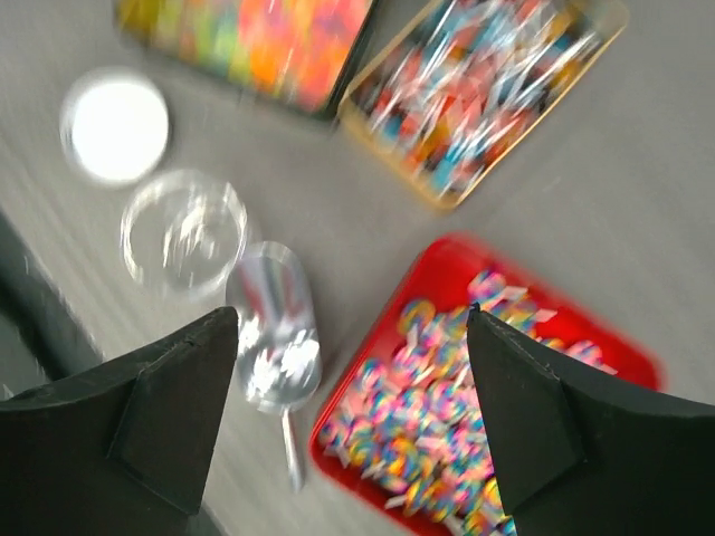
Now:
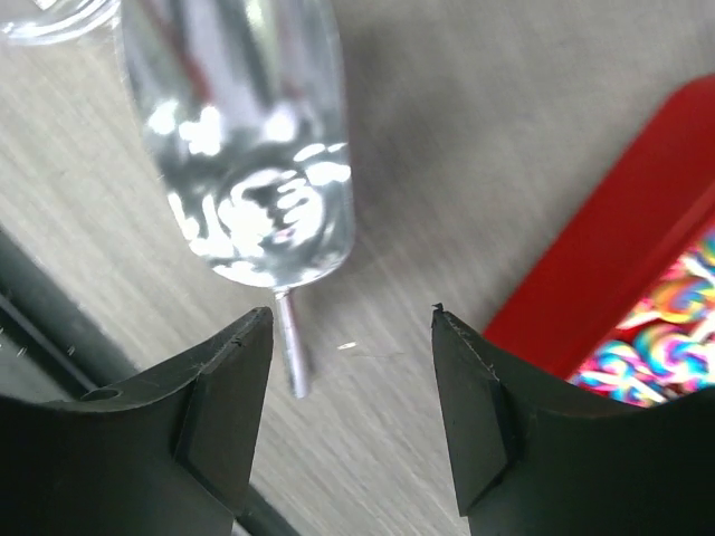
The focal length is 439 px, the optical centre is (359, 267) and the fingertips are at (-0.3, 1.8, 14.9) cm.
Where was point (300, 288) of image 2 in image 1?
[294, 414]
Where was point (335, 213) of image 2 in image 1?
[311, 369]
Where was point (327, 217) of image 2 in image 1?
[306, 371]
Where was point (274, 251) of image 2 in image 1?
[280, 392]
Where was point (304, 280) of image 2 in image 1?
[296, 408]
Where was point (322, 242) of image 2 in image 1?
[303, 385]
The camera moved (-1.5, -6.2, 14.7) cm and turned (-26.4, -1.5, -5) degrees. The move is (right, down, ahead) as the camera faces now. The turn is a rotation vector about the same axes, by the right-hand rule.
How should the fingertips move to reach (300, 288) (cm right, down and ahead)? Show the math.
Same point in image 1: (294, 414)
Lens distortion: small
With the camera's turn undone = (294, 414) rotated by (26.4, 1.5, 5) degrees = (305, 201)
Disparity in y = 201 - 288 = -87 px
Pixels from centre = 201 - 267 = -66 px
Depth = (focal length × move down - pixels from centre × move ahead) / disparity = (439 × (-6.2) - (-66) × 14.7) / (-87) = (-2721.8 - (-970.2)) / (-87) = -1751.6 / (-87) = 20.1 cm
Right of the camera = (x - centre x) × depth / focal length = (300 - 359) × 20.1 / 439 = -2.7 cm
Down from the camera = (y - centre y) × depth / focal length = (288 - 267) × 20.1 / 439 = 1.0 cm
Offset = (right, down, depth) - fingertips = (-2.7, 1.0, 20.1) - (-0.3, 1.8, 14.9) = (-2.4, -0.8, 5.2) cm
Between the fingers? no
